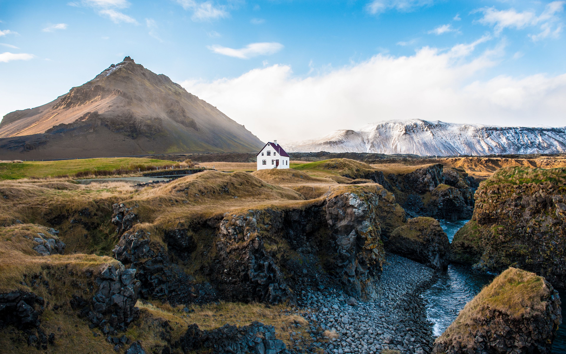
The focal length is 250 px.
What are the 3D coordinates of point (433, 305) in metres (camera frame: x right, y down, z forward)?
(13.78, 11.79, 23.12)

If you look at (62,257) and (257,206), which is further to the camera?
(257,206)

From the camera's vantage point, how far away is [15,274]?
11.4m

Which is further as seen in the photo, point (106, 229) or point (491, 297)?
point (106, 229)

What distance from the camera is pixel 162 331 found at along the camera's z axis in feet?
45.2

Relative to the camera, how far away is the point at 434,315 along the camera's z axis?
71.1ft

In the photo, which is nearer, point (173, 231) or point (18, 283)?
point (18, 283)

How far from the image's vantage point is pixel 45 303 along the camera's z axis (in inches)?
452

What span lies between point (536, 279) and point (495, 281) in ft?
6.73

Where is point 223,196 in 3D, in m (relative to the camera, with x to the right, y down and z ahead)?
(-7.36, 2.41, 31.33)

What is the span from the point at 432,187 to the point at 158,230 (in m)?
70.2

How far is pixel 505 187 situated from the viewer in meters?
30.0

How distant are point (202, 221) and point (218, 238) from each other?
9.47 ft

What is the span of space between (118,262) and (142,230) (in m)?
6.75

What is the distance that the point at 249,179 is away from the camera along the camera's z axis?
122 feet

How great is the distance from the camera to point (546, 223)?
25.8 meters

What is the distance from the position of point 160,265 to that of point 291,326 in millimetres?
11048

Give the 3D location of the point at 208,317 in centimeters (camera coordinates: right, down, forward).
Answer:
(-513, 967, 1733)

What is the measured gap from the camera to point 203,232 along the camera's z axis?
2384 centimetres

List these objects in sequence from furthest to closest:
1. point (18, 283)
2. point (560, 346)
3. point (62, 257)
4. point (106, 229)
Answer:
point (106, 229)
point (560, 346)
point (62, 257)
point (18, 283)

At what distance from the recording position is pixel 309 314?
1956 cm

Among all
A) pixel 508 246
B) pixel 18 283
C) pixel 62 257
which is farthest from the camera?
pixel 508 246

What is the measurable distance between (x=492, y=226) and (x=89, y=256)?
39.7m
